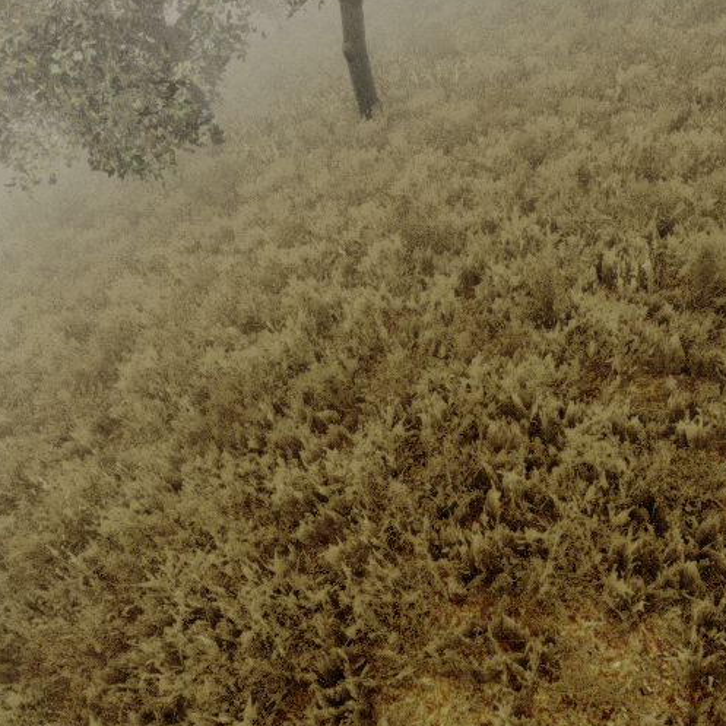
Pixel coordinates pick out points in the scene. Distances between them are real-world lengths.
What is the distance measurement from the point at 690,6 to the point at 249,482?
10.1 m

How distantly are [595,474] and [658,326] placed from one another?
1516mm

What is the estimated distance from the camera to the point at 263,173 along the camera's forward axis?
946cm

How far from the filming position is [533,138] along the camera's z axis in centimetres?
639

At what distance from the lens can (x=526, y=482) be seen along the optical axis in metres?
3.10

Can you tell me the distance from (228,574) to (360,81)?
880 cm

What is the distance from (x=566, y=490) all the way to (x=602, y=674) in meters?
1.03

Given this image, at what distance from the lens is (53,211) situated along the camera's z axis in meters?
11.7

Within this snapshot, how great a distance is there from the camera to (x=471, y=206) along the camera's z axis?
6432 mm

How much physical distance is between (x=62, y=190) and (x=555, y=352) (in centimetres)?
1455

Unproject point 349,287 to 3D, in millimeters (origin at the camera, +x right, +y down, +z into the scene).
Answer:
(-155, -896, 5772)

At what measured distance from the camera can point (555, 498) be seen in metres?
2.81

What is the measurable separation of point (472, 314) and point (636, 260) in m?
1.50

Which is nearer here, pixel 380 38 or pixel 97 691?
pixel 97 691

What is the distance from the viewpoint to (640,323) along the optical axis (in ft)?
12.0

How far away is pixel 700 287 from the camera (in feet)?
13.1

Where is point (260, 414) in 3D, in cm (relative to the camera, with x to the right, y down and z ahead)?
(-91, 47, 413)

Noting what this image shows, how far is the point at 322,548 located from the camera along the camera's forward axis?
11.3 ft

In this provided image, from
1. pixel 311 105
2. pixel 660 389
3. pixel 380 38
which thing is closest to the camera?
pixel 660 389

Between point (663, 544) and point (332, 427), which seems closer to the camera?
point (663, 544)

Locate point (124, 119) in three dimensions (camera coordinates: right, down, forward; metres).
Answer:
(-3.83, -3.89, 7.93)

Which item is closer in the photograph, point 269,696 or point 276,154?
point 269,696

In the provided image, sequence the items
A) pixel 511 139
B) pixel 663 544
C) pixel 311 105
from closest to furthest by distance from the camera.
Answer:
pixel 663 544, pixel 511 139, pixel 311 105
